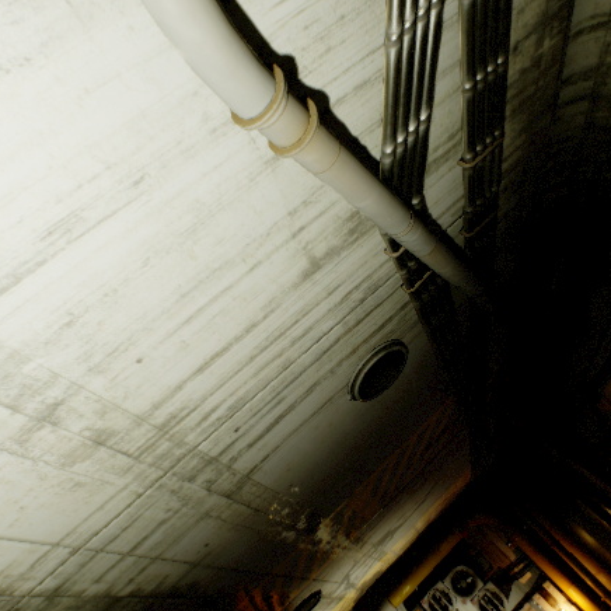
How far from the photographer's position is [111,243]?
2362 mm

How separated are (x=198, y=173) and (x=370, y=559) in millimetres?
10877

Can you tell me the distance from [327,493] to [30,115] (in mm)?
5638

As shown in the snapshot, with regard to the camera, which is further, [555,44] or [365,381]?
[365,381]

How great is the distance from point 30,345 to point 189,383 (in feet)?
3.54

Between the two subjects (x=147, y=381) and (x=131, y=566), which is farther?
(x=131, y=566)

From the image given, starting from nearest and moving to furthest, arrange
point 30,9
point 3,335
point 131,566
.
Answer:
point 30,9, point 3,335, point 131,566

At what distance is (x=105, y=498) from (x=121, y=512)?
29 centimetres

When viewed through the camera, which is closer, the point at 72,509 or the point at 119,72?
the point at 119,72

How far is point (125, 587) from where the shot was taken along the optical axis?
14.1 ft

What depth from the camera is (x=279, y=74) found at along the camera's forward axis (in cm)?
212

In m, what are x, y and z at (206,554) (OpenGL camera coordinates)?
(-1.06, -2.75, -4.95)

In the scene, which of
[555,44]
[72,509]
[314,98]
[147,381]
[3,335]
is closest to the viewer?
[3,335]

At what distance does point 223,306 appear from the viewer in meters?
3.04

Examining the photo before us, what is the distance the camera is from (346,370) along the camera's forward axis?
4.54 m

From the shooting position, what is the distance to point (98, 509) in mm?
3446

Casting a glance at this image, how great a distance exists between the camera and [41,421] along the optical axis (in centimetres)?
271

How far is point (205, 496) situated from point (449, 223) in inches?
135

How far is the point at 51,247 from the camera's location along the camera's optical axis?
2.21 metres

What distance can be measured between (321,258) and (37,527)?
2.68 metres

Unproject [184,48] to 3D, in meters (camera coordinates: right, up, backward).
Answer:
(-0.46, 1.00, -1.86)

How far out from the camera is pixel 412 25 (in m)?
2.49

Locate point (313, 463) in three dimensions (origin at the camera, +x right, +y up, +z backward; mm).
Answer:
(112, -1901, -5312)
